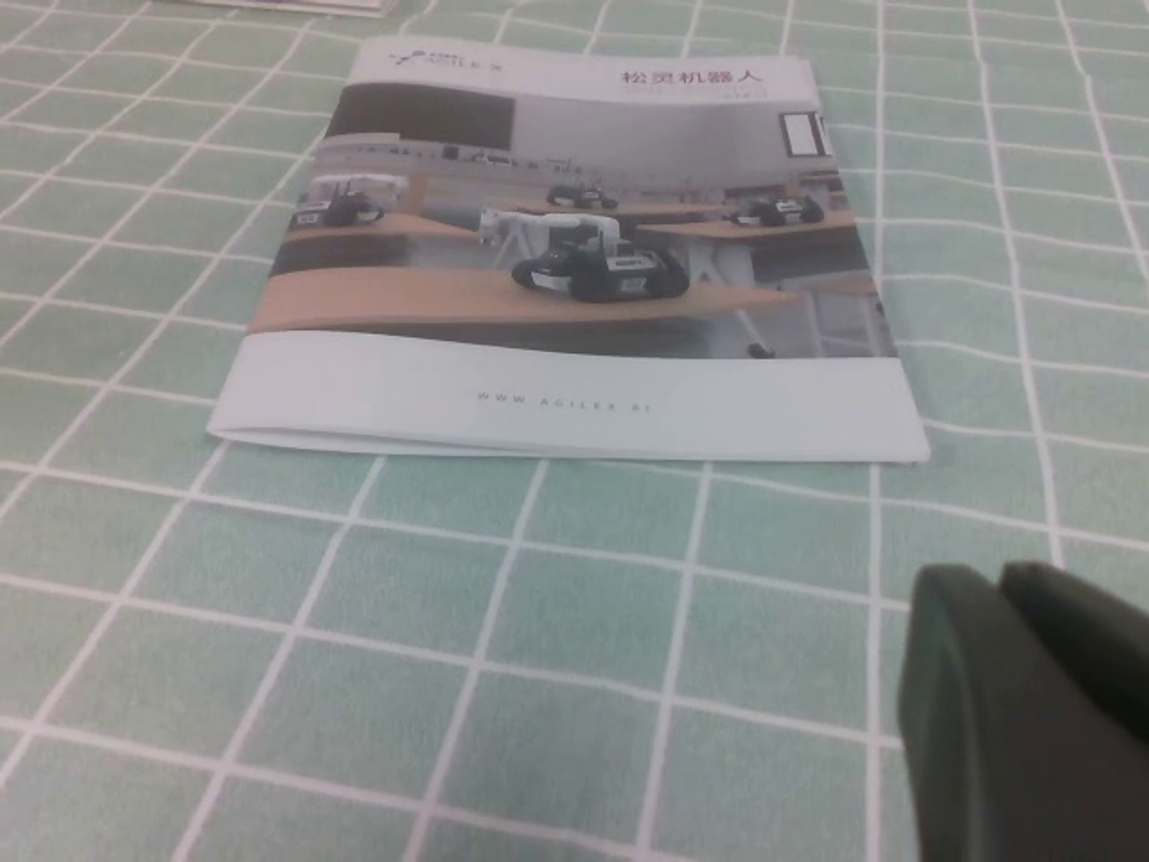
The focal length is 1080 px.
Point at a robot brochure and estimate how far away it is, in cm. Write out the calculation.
Pixel: (561, 255)
Edges: (282, 242), (866, 254)
Size in pixels = √((866 - 282)² + (254 - 242)²) = 584 px
Actual size ≈ 20.9 cm
Distance = focal length · actual size / size in pixels = 1080 · 20.9 / 584 = 38.7 cm
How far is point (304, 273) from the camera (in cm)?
37.5
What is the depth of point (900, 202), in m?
0.425
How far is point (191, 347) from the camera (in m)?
0.360
